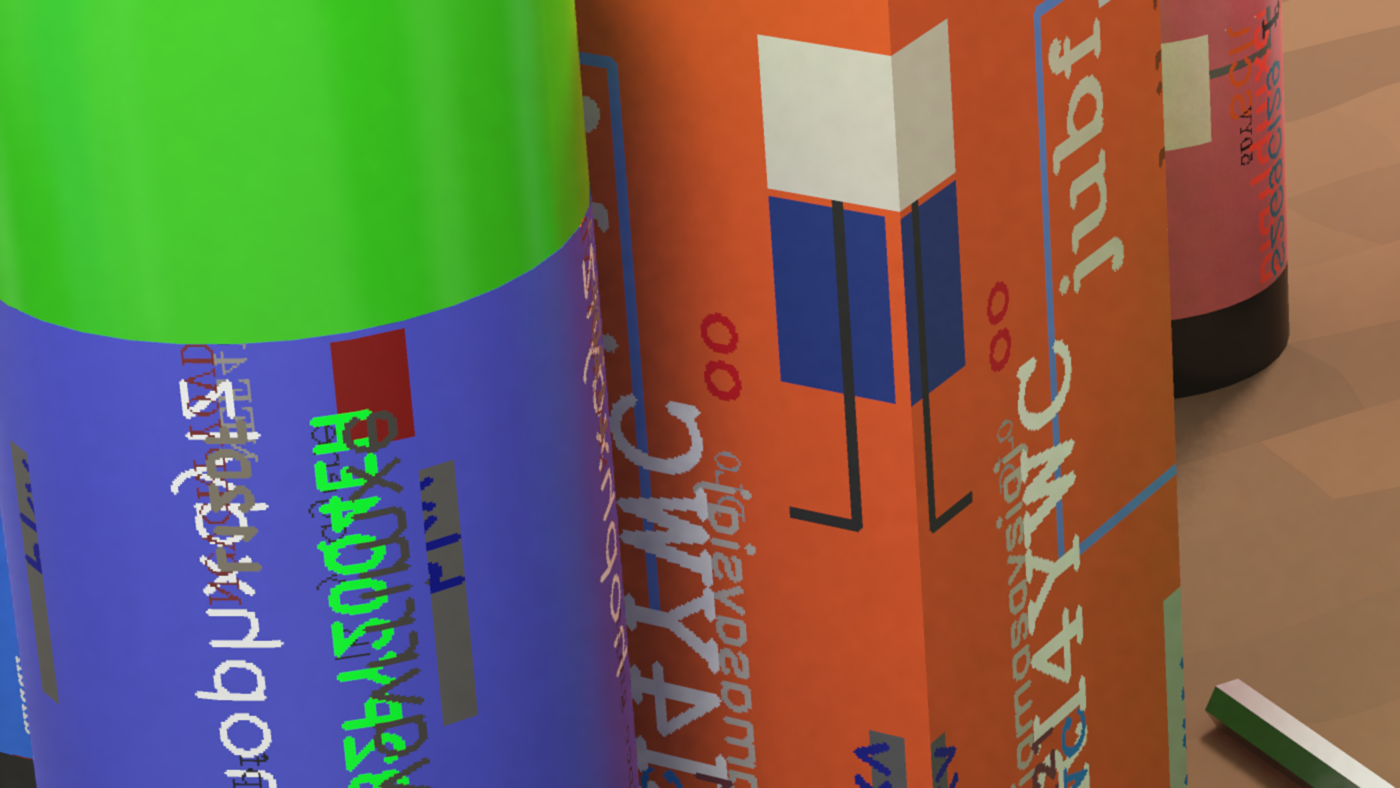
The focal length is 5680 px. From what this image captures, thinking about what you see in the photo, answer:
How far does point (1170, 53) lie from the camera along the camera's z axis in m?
0.956

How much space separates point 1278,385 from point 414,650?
0.337 metres

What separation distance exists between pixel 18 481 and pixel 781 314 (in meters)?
0.099

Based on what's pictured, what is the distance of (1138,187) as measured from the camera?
2.471ft

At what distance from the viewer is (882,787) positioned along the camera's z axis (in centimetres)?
73.7

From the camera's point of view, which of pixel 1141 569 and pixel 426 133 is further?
pixel 1141 569

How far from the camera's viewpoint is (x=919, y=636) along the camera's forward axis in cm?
72.4

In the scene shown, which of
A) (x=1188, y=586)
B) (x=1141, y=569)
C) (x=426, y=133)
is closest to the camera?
(x=426, y=133)

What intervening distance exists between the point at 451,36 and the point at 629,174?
2.85 inches

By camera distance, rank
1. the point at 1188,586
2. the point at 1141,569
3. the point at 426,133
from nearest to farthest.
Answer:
1. the point at 426,133
2. the point at 1141,569
3. the point at 1188,586

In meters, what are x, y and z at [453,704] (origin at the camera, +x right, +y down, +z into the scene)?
(-0.030, 0.037, 0.682)

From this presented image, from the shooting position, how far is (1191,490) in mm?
949

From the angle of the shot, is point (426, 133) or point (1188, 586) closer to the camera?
point (426, 133)

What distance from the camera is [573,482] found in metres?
0.688

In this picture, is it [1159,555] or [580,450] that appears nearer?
[580,450]

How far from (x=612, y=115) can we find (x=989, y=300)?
0.054 m

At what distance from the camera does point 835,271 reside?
0.708 m

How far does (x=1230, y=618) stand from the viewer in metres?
0.905

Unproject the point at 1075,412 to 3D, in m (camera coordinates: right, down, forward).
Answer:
(0.049, 0.002, 0.749)

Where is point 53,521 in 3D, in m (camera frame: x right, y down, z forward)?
(-0.077, 0.015, 0.680)

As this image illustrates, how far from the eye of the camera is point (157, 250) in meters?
0.654

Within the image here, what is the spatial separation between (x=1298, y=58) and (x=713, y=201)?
1.402 feet

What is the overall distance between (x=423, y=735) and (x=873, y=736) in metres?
0.077
